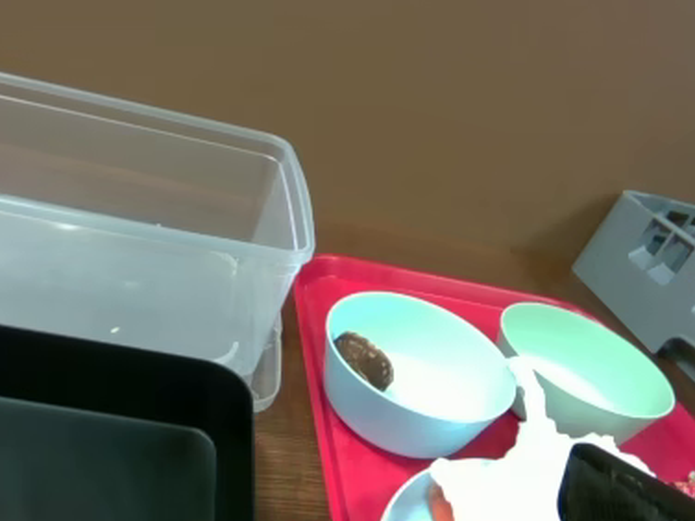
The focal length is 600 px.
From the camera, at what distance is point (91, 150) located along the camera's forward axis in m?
0.436

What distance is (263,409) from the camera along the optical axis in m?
0.351

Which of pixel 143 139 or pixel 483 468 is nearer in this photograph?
pixel 483 468

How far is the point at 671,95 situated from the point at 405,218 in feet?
0.955

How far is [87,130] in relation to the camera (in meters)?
0.428

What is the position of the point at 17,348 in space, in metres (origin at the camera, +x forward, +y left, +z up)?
(0.280, 0.164, -0.044)

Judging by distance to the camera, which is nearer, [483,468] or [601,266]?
[483,468]

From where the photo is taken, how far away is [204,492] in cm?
28.9

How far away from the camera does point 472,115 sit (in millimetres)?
619

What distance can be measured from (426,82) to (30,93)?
358mm

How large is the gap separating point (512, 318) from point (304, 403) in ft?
0.603

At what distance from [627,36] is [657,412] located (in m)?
0.373

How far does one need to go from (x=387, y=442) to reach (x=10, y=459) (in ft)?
0.647

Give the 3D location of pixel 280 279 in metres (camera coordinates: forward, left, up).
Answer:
(0.318, 0.037, -0.010)

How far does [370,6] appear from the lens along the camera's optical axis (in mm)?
545

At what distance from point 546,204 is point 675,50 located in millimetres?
187

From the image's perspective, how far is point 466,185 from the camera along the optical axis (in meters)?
0.659

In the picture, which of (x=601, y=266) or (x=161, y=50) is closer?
(x=161, y=50)

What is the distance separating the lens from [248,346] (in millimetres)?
351

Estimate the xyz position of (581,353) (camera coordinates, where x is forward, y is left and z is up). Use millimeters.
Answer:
(487, -178, -72)

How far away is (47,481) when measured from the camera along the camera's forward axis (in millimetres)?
264

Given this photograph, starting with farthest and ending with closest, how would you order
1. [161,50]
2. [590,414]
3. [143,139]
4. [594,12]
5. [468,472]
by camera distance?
[594,12] > [161,50] > [143,139] > [590,414] > [468,472]

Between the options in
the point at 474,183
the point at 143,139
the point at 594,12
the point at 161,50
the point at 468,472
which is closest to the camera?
the point at 468,472
